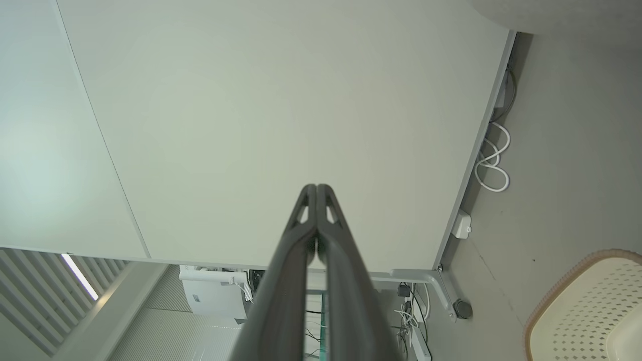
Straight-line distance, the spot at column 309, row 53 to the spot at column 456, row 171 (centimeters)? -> About 56.6 centimeters apart.
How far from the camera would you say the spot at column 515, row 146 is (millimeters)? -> It's roughly 659 millimeters from the lens.
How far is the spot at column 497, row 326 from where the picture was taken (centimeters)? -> It's about 69.9 centimeters away.
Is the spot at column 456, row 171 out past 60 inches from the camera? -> no
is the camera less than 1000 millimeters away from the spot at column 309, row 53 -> yes
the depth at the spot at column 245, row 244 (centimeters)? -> The depth is 95.3 centimeters.
